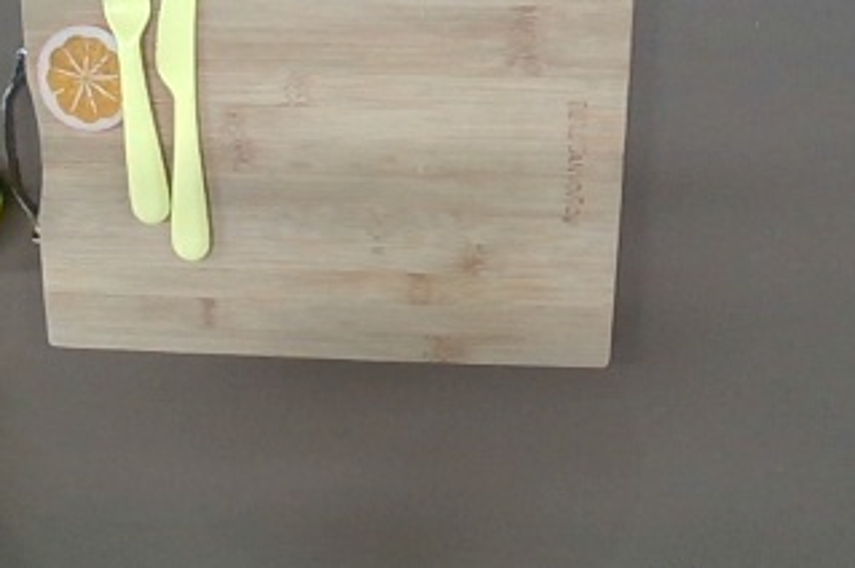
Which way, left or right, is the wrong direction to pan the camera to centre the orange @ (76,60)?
right
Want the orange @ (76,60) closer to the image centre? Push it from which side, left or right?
left
